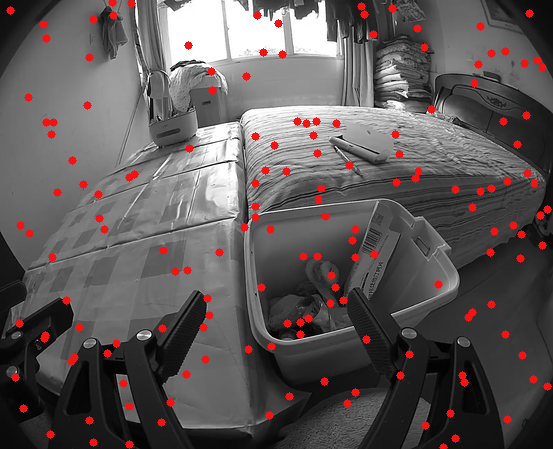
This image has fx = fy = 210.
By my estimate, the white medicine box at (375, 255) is 9.4 in from the camera.
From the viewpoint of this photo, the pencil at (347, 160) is 15.5 in away.
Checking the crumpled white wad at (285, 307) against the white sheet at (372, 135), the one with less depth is the crumpled white wad.
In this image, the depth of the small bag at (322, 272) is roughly 10.9 in.
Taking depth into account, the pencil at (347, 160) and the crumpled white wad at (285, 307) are 12.0 in apart.
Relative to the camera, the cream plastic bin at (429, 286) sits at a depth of 8.0 in.
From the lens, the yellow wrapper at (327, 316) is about 8.2 in away.
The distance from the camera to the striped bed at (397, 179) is 13.8 in.
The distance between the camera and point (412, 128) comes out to 31.0 in.
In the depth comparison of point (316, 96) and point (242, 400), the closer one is point (242, 400).
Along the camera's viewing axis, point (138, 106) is 44.2 in out.
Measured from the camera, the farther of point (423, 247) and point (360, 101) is point (360, 101).
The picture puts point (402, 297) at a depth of 10.2 in.
